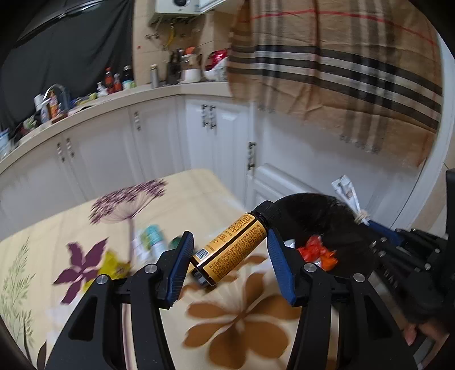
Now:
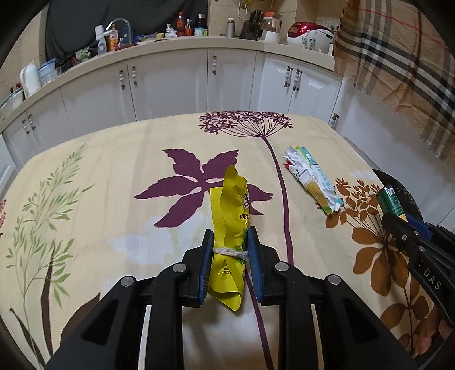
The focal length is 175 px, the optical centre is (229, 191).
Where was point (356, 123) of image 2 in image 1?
[273, 145]
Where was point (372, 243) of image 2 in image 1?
[216, 316]
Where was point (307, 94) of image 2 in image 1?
[224, 128]
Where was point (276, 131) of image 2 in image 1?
[144, 206]
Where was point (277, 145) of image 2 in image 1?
[138, 224]
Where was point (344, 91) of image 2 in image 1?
[254, 116]
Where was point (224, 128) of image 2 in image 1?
[105, 215]
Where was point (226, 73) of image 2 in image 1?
[151, 126]
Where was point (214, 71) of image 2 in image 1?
[139, 128]
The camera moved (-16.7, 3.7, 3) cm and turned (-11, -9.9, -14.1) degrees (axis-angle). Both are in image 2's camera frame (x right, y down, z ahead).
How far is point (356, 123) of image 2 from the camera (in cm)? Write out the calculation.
Same point in image 1: (273, 145)
Lens distortion: too large to triangulate
Depth by eye ≈ 47.1 cm
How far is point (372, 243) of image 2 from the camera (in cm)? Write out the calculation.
Same point in image 1: (216, 316)
Lens distortion: too large to triangulate
Depth by eye ≈ 13.5 cm
